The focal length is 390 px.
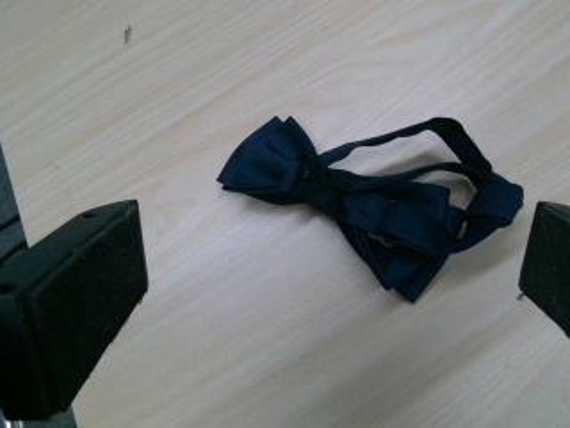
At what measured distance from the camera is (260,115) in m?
0.223

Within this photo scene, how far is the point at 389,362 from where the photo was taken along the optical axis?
0.536ft

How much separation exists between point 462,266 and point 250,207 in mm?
107

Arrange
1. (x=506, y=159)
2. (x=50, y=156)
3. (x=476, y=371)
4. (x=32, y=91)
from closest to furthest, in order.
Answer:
1. (x=476, y=371)
2. (x=506, y=159)
3. (x=50, y=156)
4. (x=32, y=91)

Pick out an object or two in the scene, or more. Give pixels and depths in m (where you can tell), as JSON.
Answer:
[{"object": "pale wooden table", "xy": [196, 81], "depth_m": 0.244}, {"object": "dark navy bow tie", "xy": [348, 202]}]

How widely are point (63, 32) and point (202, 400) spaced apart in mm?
276

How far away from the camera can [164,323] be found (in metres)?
0.195

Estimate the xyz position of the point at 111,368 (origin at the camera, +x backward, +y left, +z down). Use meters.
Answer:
(-0.195, 0.085, 0.076)

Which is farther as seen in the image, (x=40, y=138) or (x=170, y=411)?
(x=40, y=138)

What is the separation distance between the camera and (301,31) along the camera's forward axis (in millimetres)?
237

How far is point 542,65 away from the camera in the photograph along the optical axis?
0.190m

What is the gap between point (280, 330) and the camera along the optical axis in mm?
180

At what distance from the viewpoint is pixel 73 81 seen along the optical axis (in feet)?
0.891

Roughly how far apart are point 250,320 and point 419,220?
9.1cm

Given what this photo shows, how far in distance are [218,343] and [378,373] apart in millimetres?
75

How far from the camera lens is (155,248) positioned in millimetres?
211

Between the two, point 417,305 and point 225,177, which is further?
point 225,177

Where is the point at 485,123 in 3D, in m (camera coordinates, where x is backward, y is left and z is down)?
(-0.187, -0.100, -0.045)
